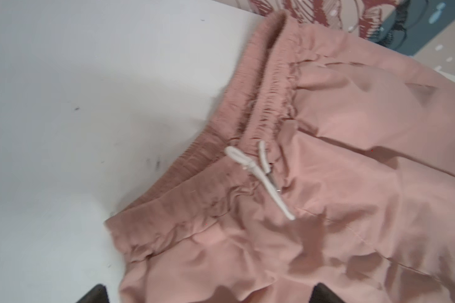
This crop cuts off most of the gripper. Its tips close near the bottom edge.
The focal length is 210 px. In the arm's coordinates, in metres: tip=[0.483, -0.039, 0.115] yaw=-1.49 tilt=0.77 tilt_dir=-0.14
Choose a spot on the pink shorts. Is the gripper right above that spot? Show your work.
Pink shorts: at (385, 144)
Spot straight below the gripper: (185, 270)
Gap right in the image ≈ 0.252 m
Gap up in the image ≈ 0.130 m
Image right, in the arm's axes = (cos(yaw), sin(yaw)) = (cos(-1.49), sin(-1.49)) = (0.081, -0.997)
Image up, in the arm's axes = (-sin(yaw), cos(yaw)) = (0.997, 0.081)
Move = gap right × image right + gap up × image up = 0.252 × (0.081, -0.997) + 0.130 × (0.997, 0.081) = (0.150, -0.241) m
Goal = tip + move = (0.483, -0.039) + (0.150, -0.241) = (0.633, -0.280) m
Distance to move = √(0.150² + (-0.241)²) = 0.284 m
Lined up (within 0.02 m)? 0.284 ≥ 0.02, so no
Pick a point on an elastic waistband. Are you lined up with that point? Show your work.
Elastic waistband: at (189, 195)
Spot straight below the gripper: (185, 270)
Gap right in the image ≈ 0.003 m
Gap up in the image ≈ 0.059 m
Image right, in the arm's axes = (cos(yaw), sin(yaw)) = (cos(-1.49), sin(-1.49)) = (0.081, -0.997)
Image up, in the arm's axes = (-sin(yaw), cos(yaw)) = (0.997, 0.081)
Move = gap right × image right + gap up × image up = 0.003 × (0.081, -0.997) + 0.059 × (0.997, 0.081) = (0.059, 0.002) m
Goal = tip + move = (0.483, -0.039) + (0.059, 0.002) = (0.542, -0.037) m
Distance to move = √(0.059² + 0.002²) = 0.059 m
Lined up (within 0.02 m)? 0.059 ≥ 0.02, so no
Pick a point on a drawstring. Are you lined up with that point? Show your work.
Drawstring: at (235, 154)
Spot straight below the gripper: (185, 270)
Gap right in the image ≈ 0.043 m
Gap up in the image ≈ 0.094 m
Image right, in the arm's axes = (cos(yaw), sin(yaw)) = (cos(-1.49), sin(-1.49)) = (0.081, -0.997)
Image up, in the arm's axes = (-sin(yaw), cos(yaw)) = (0.997, 0.081)
Move = gap right × image right + gap up × image up = 0.043 × (0.081, -0.997) + 0.094 × (0.997, 0.081) = (0.097, -0.035) m
Goal = tip + move = (0.483, -0.039) + (0.097, -0.035) = (0.580, -0.074) m
Distance to move = √(0.097² + (-0.035)²) = 0.103 m
Lined up (within 0.02 m)? 0.103 ≥ 0.02, so no
